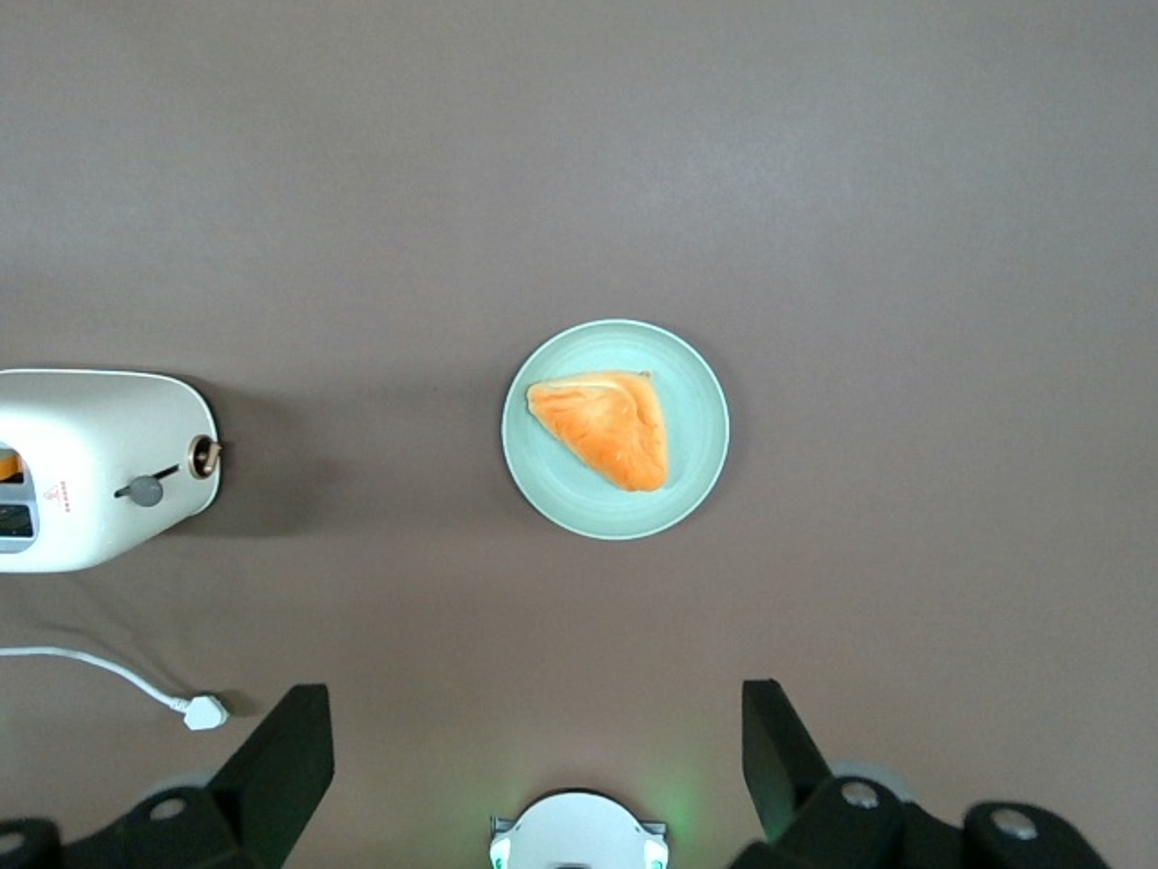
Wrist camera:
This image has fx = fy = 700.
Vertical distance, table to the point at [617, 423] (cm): 3.7
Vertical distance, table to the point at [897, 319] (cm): 0.0
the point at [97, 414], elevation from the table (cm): 12.3
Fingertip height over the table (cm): 48.4
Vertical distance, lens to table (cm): 62.3
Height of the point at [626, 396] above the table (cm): 2.9
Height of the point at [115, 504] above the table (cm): 14.8
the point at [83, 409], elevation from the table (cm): 12.6
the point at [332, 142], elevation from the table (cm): 0.0
